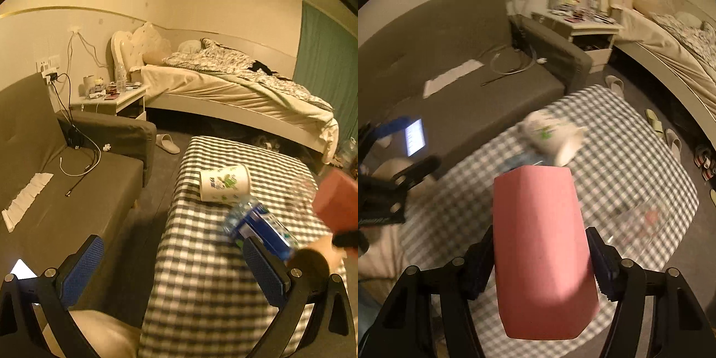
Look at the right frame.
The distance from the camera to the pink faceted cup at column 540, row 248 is 7 cm.
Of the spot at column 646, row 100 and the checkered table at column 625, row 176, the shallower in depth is the checkered table at column 625, row 176.
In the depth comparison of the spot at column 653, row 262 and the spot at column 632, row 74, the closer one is the spot at column 653, row 262.
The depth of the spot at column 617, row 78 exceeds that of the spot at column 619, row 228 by 76 cm.
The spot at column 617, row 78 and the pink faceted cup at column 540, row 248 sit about 136 cm from each other.
